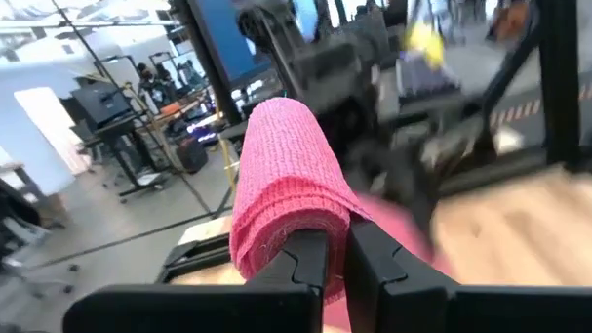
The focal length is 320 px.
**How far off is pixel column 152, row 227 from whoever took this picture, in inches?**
I'd estimate 129.9 inches.

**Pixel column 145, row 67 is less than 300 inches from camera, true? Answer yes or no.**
yes

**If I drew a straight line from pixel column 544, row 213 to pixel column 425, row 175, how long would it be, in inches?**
About 12.5 inches, straight-line.

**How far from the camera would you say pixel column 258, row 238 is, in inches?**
The camera is 3.4 inches from pixel column 258, row 238.

